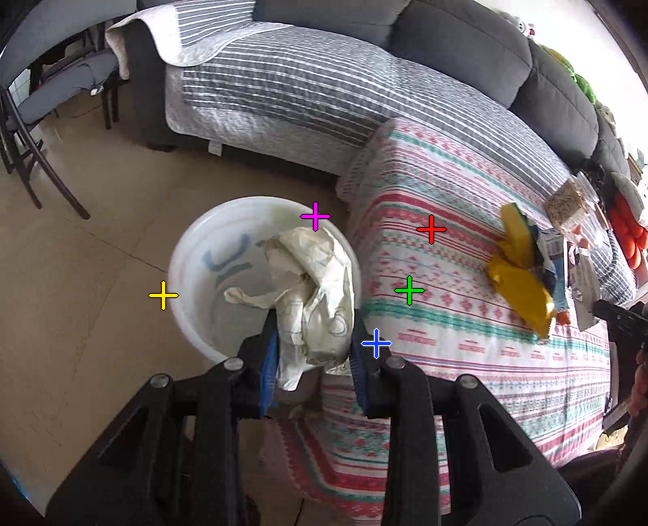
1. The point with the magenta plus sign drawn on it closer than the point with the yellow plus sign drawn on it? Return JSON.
{"result": true}
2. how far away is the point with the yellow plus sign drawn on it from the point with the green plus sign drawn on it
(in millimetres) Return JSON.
{"result_mm": 505}
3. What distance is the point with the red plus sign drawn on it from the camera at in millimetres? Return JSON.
{"result_mm": 273}
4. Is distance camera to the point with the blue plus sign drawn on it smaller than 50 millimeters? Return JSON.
{"result": false}
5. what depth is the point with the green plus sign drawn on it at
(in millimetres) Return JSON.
{"result_mm": 226}
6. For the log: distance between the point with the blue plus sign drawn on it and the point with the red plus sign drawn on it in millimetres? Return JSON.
{"result_mm": 226}
